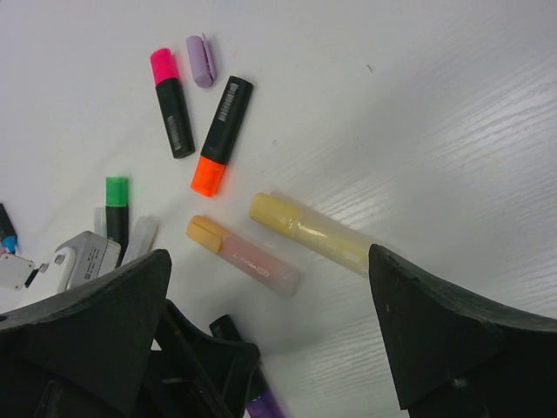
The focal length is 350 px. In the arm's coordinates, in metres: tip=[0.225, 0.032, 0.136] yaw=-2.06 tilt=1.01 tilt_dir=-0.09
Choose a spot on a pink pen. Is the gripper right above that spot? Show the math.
Pink pen: pixel (271, 272)
Where the gripper would land: (352, 240)
Offset right in the image: about -0.066 m
Offset up in the image: about -0.026 m
Image right, in the arm's axes = (cos(yaw), sin(yaw)) = (cos(-2.06), sin(-2.06)) = (-0.470, -0.883)
Image up, in the arm's axes = (-sin(yaw), cos(yaw)) = (0.883, -0.470)
Move = offset right * image right + offset up * image up = -0.066 * (-0.470, -0.883) + (-0.026) * (0.883, -0.470) = (0.008, 0.070) m
New position = tip + move = (0.225, 0.032) + (0.008, 0.070) = (0.233, 0.102) m
Length of the move = sqrt(0.008^2 + 0.070^2) = 0.070 m
Lined up (within 0.02 m)? 0.070 >= 0.02, so no
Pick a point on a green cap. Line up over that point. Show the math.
Green cap: pixel (117, 185)
Where the gripper would land: (352, 240)
Offset right in the image: about -0.260 m
Offset up in the image: about 0.053 m
Image right, in the arm's axes = (cos(yaw), sin(yaw)) = (cos(-2.06), sin(-2.06)) = (-0.470, -0.883)
Image up, in the arm's axes = (-sin(yaw), cos(yaw)) = (0.883, -0.470)
Move = offset right * image right + offset up * image up = -0.260 * (-0.470, -0.883) + 0.053 * (0.883, -0.470) = (0.169, 0.205) m
New position = tip + move = (0.225, 0.032) + (0.169, 0.205) = (0.394, 0.237) m
Length of the move = sqrt(0.169^2 + 0.205^2) = 0.266 m
Lined up before moving (within 0.02 m)? 0.266 >= 0.02, so no
